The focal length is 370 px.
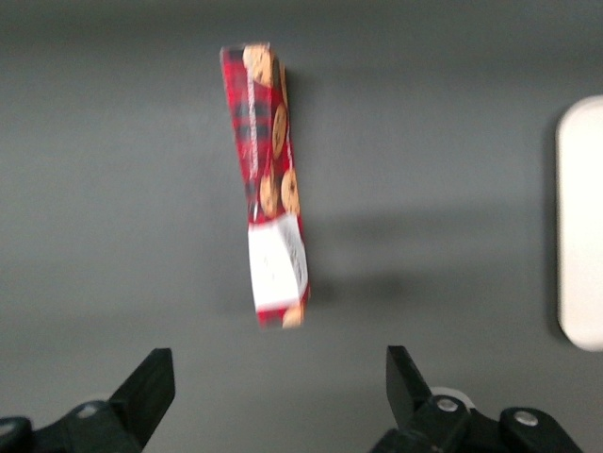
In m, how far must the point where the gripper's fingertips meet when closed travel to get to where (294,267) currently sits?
0.168

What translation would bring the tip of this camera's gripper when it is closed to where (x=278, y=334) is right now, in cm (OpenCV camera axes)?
(-1.7, 6.6, 25.7)

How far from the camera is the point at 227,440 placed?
444 mm

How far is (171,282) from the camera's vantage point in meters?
0.411

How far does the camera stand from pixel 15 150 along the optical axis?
387 mm

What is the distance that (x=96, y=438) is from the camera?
0.088m

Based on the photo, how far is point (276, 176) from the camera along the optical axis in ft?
1.100

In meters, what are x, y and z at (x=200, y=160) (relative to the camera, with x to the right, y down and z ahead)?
(-0.110, -0.075, 0.388)

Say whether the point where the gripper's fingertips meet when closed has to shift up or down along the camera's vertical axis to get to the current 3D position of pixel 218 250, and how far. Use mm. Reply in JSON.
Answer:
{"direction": "up", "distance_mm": 31}

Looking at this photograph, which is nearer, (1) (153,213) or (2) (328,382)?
(1) (153,213)

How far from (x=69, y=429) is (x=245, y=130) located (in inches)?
9.59

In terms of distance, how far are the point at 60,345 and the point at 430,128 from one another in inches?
19.02

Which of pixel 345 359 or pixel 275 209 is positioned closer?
pixel 275 209

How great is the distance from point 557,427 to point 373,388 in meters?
0.365

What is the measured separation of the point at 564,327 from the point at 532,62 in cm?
29.2

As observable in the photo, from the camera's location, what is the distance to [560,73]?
14.59 inches

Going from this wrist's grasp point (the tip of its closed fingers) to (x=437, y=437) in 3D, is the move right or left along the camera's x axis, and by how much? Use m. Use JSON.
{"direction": "right", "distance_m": 0.044}

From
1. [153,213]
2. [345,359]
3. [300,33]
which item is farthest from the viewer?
[345,359]

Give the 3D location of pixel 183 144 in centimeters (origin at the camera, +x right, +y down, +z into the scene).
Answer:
(-12.8, -9.1, 38.5)

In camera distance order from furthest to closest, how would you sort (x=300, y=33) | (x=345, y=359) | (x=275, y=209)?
(x=345, y=359) > (x=300, y=33) > (x=275, y=209)

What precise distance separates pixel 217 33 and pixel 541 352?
0.501 meters

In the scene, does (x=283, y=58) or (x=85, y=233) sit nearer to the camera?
(x=283, y=58)

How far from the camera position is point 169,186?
393 mm

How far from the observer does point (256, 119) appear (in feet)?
0.978

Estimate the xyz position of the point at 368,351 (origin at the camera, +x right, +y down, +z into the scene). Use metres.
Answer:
(0.075, 0.139, 0.423)

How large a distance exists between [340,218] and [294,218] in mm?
55

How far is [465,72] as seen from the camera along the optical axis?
1.217 feet
